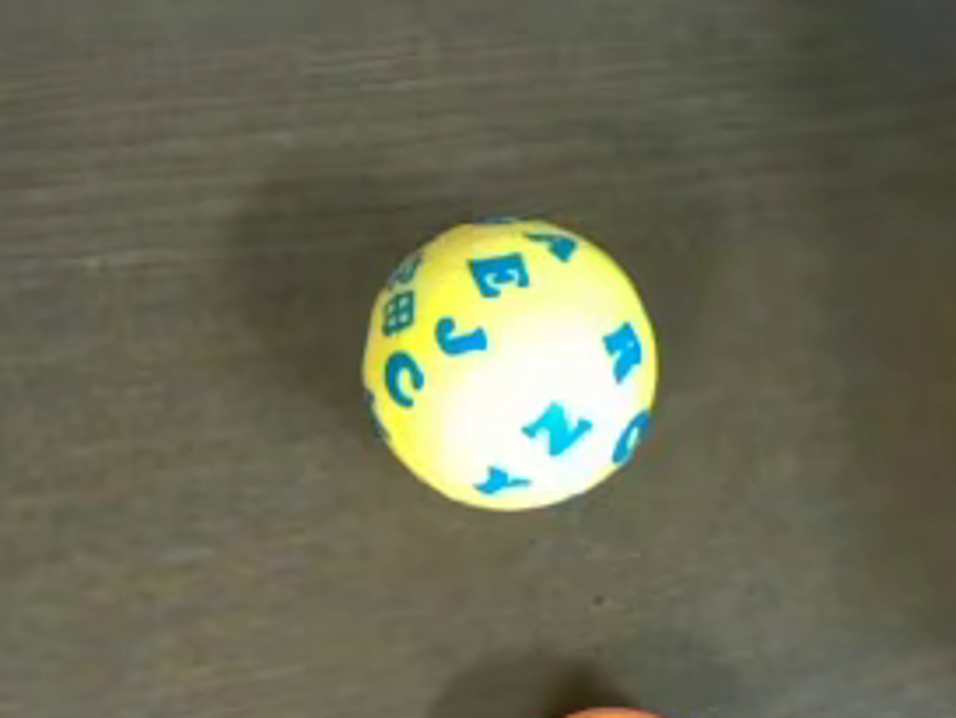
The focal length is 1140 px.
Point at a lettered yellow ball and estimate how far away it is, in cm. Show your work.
Position in the image: (509, 337)
Endpoints: (365, 366), (656, 366)
Apparent size = 656 - 365 = 291 px
Actual size ≈ 6.3 cm
Distance = focal length * actual size / apparent size = 1140 * 6.3 / 291 = 24.7 cm
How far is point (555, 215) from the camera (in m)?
0.306
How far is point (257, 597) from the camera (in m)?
0.281
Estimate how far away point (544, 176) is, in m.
0.308
